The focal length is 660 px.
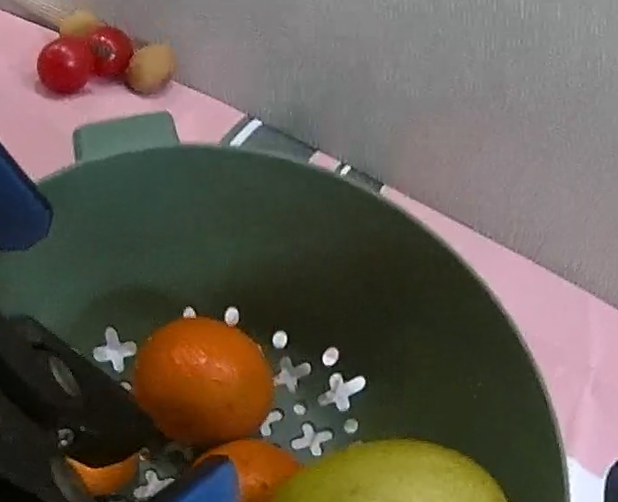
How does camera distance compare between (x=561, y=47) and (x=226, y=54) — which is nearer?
(x=561, y=47)

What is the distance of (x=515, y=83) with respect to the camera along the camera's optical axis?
30.1 centimetres

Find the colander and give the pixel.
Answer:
(344, 254)

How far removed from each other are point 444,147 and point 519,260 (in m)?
0.069

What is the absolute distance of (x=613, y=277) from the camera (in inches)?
12.68

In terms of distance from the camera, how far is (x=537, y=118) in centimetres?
30.4

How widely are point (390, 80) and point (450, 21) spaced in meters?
0.043

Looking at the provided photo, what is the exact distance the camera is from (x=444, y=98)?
12.53 inches

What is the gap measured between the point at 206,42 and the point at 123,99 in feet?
0.179

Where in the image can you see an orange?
[204, 379]

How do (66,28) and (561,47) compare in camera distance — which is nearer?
(561,47)

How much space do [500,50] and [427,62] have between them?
1.44 inches

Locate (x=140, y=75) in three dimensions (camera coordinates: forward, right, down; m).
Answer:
(0.337, -0.092, -0.093)

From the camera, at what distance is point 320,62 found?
333 mm

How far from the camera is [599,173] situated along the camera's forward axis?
0.303 metres

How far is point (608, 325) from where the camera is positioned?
0.312 m

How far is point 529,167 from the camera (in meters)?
0.316

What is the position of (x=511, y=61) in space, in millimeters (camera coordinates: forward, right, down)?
(297, 93, -92)
